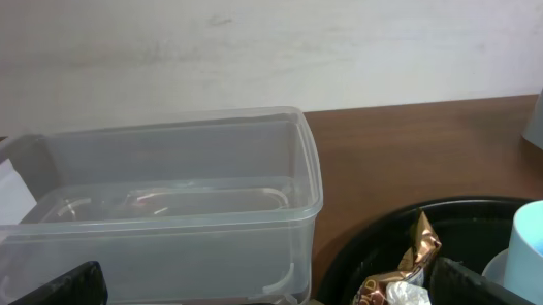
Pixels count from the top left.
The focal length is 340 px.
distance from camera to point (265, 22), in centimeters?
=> Depth: 55.4 cm.
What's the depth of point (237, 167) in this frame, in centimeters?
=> 41.4 cm, roughly.
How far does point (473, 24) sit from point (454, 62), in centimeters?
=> Somewhere around 6.6 cm.
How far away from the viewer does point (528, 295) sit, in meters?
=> Roughly 0.211 m.
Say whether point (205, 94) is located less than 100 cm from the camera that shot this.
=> yes
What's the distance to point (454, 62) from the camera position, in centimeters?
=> The depth is 60.3 cm.
